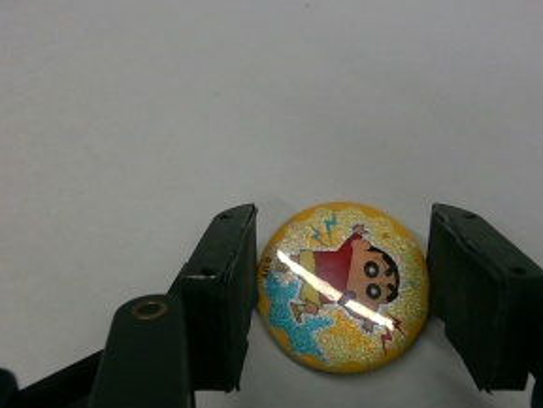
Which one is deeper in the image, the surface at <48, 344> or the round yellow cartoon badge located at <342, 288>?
surface at <48, 344>

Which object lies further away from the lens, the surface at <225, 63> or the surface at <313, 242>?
surface at <225, 63>

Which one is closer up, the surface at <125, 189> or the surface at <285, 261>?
surface at <285, 261>

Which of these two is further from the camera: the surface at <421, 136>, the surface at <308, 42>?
surface at <308, 42>

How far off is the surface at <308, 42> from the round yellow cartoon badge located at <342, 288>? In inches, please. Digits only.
3.8

